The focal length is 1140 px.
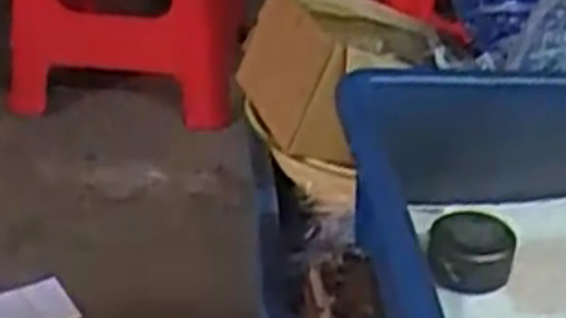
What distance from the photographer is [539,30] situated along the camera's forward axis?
1.711 feet

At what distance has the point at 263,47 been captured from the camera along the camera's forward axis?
725 millimetres

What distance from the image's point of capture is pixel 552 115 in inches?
20.43

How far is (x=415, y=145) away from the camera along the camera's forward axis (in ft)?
1.688

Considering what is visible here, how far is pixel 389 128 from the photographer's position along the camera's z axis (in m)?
0.502

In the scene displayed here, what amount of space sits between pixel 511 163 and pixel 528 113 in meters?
0.028

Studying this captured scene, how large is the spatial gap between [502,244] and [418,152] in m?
0.064

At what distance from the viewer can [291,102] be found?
817mm

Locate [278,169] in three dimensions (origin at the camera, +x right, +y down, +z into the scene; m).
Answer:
(-0.003, 0.006, 0.694)

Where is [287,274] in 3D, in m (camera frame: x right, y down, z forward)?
(0.003, 0.066, 0.655)

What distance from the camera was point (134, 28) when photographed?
289.0cm

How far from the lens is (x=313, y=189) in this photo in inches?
26.35

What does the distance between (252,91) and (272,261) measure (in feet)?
0.562

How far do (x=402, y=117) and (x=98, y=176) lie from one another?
5.165ft

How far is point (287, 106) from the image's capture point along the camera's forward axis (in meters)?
0.825

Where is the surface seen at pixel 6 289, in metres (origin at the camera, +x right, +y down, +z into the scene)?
(-0.393, 0.187, 1.663)

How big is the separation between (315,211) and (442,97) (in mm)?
181
